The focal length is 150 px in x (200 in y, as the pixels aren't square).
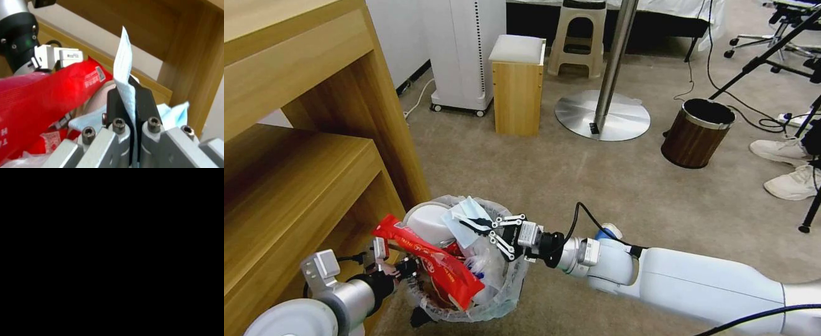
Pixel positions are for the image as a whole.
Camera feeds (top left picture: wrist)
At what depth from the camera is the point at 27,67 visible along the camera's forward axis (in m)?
0.189

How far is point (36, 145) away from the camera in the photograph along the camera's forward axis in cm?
14.8

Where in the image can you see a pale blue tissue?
(123, 67)

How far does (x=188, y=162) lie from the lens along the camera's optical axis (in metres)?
0.064

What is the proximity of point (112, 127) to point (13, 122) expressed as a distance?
0.088 metres

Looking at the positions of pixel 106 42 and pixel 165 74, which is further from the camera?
pixel 106 42

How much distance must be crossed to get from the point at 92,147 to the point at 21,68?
161mm

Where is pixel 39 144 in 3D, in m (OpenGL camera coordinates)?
(-0.073, -0.045, -0.151)

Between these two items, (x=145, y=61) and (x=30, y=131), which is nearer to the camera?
(x=30, y=131)

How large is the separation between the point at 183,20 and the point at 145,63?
39.6cm

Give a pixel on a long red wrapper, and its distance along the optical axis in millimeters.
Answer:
(9,105), 122 millimeters

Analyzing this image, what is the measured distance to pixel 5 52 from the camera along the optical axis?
0.631 feet

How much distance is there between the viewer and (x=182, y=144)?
70 millimetres

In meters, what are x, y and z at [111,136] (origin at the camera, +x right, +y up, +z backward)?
(0.000, -0.021, -0.080)

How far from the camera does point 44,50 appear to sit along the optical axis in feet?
0.664

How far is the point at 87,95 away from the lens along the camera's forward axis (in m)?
0.199

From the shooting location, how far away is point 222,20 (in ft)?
1.402

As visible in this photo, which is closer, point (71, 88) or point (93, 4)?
point (71, 88)

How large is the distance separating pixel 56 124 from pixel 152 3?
0.663 metres
